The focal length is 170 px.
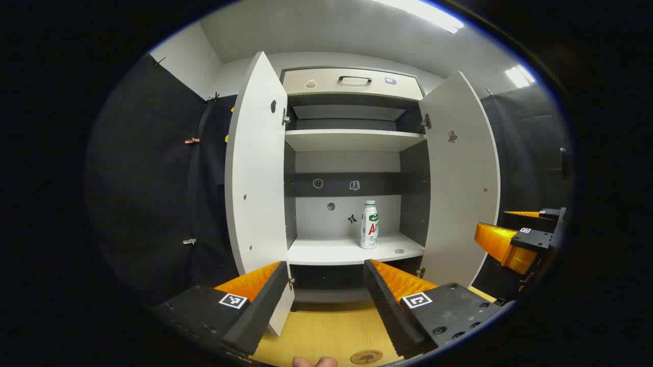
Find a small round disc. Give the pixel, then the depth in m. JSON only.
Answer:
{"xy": [399, 251], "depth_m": 0.494}

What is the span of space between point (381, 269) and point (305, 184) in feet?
2.019

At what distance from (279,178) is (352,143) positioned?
1.088 ft

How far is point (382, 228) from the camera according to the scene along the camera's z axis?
702 mm

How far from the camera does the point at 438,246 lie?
1.200 feet

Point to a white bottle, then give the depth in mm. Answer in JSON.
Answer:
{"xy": [369, 225], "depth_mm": 561}

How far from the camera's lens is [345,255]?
505 millimetres

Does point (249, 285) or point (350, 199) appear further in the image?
point (350, 199)

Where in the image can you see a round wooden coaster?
[366, 357]

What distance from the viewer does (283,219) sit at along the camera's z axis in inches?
17.67

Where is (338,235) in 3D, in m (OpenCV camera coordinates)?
(0.059, 0.252, 0.704)

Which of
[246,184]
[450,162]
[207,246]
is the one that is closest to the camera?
[246,184]

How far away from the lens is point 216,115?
83.2 cm

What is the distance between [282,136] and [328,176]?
12.53 inches

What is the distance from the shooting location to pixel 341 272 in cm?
65.8

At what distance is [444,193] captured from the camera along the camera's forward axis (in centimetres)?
37.8

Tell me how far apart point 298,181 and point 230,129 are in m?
0.514

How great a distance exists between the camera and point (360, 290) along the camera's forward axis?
50.5 centimetres

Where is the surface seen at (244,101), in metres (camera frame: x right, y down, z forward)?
(-0.134, -0.160, 0.212)

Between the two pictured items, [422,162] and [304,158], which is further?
[304,158]

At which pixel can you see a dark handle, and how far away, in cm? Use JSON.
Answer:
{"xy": [355, 77], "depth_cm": 46.4}
